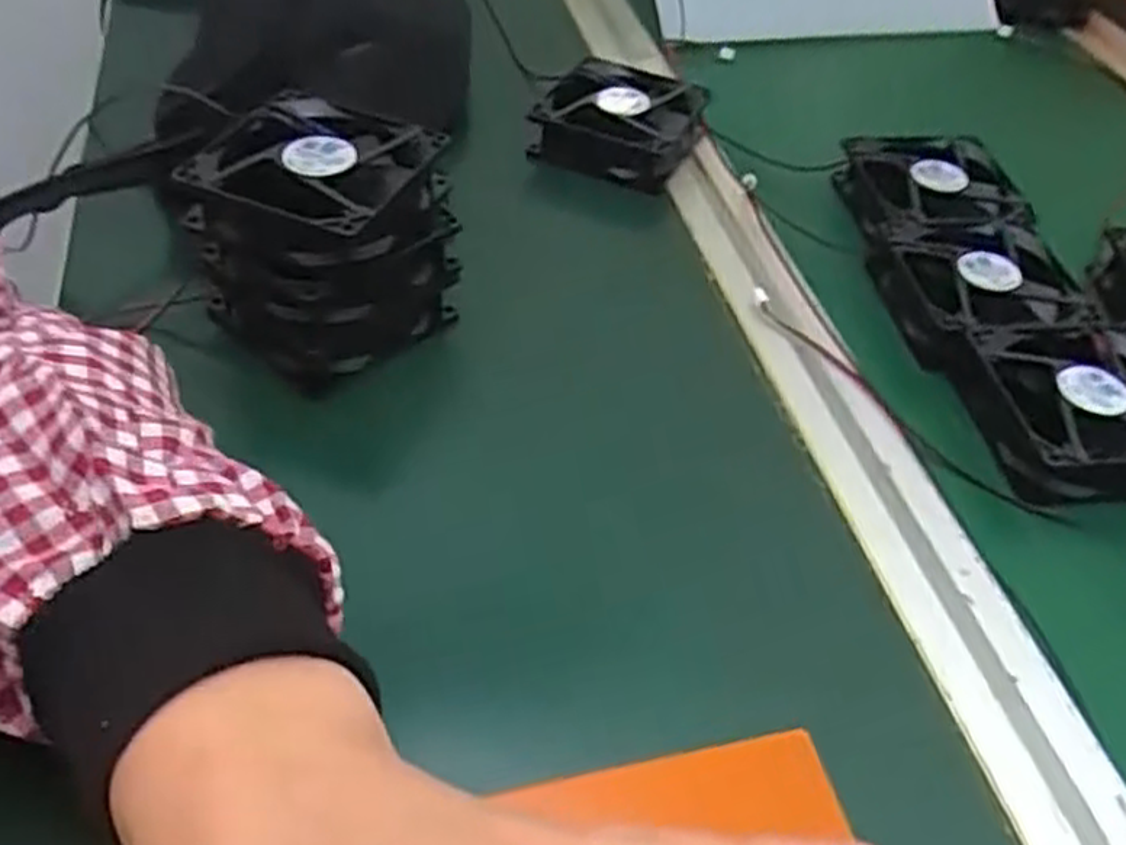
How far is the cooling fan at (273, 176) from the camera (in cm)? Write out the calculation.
Edges: (210, 141), (444, 199)
Real size: about 9.6 cm
Size in the image = sqrt((444 - 210)^2 + (199 - 141)^2) = 241 px
Focal length: about 980 px
Distance = focal length * real size / size in the image = 980 * 9.6 / 241 = 39.0 cm
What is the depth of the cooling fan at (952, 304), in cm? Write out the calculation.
Edges: (888, 312), (1049, 250)
Real size: about 8.1 cm
Size in the image = sqrt((1049 - 888)^2 + (312 - 250)^2) = 173 px
Distance = focal length * real size / size in the image = 980 * 8.1 / 173 = 45.9 cm
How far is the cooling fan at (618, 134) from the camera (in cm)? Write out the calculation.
Edges: (533, 104), (691, 151)
Real size: about 9.2 cm
Size in the image = sqrt((691 - 533)^2 + (151 - 104)^2) = 165 px
Distance = focal length * real size / size in the image = 980 * 9.2 / 165 = 54.6 cm
